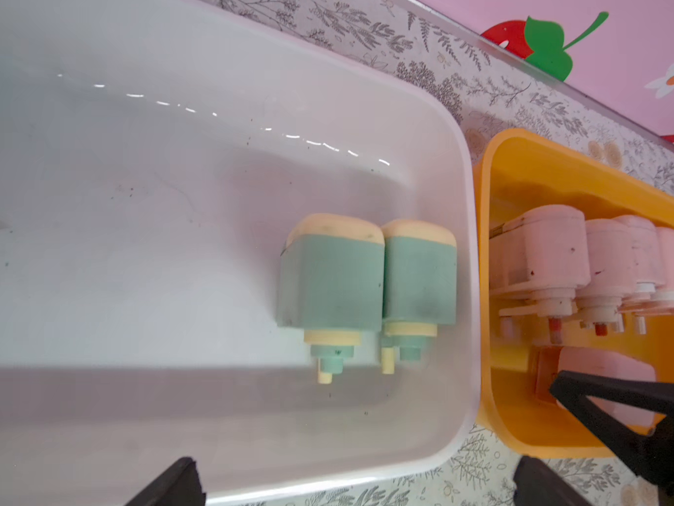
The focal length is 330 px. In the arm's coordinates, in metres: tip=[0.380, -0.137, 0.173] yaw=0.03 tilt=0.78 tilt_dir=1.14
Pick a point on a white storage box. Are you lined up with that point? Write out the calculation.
White storage box: pixel (458, 144)
Spot straight below the gripper: (275, 401)
Gap right in the picture ≈ 0.120 m
Gap up in the picture ≈ 0.180 m
Picture right, in the arm's axes = (cos(yaw), sin(yaw)) = (cos(0.03), sin(0.03)) = (1.000, 0.030)
Picture up, in the arm's axes = (-sin(yaw), cos(yaw)) = (-0.030, 1.000)
Move = gap right · picture right + gap up · picture up = 0.120 · (1.000, 0.030) + 0.180 · (-0.030, 1.000) = (0.115, 0.184) m
Target = tip + move = (0.380, -0.137) + (0.115, 0.184) = (0.495, 0.047) m
Length of the move = √(0.115² + 0.184²) = 0.217 m
Lined up (within 0.02 m)? 0.217 ≥ 0.02, so no
